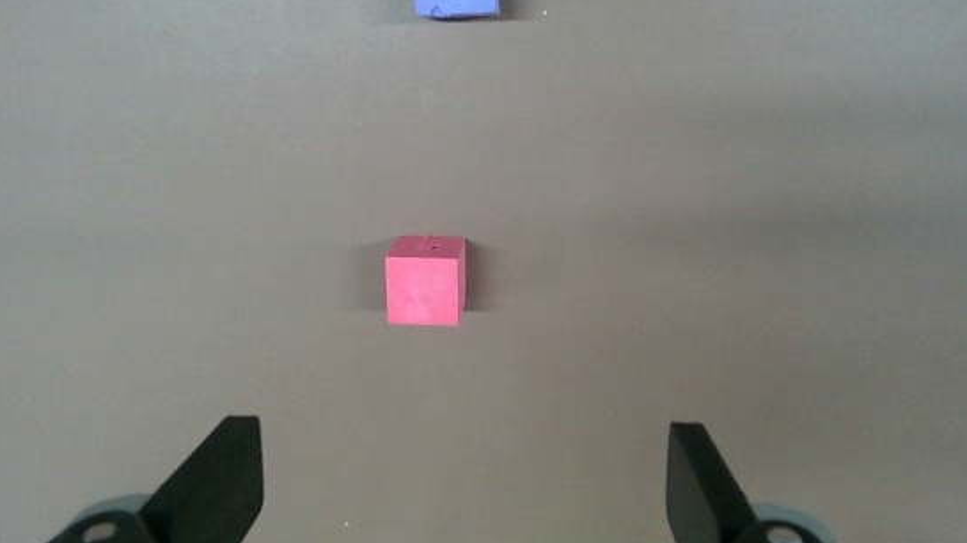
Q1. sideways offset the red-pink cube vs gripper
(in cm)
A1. 6 cm left

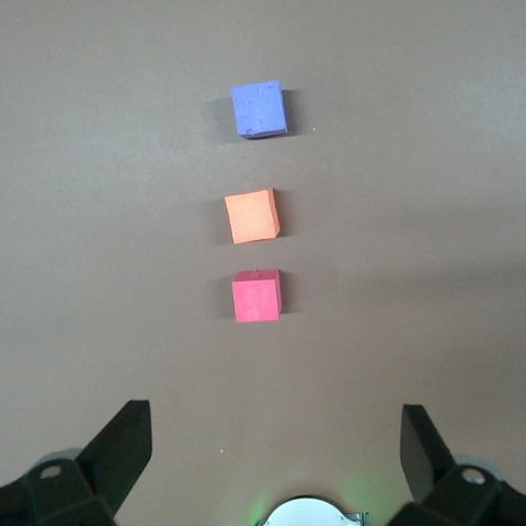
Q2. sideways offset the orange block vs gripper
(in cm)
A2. 6 cm left

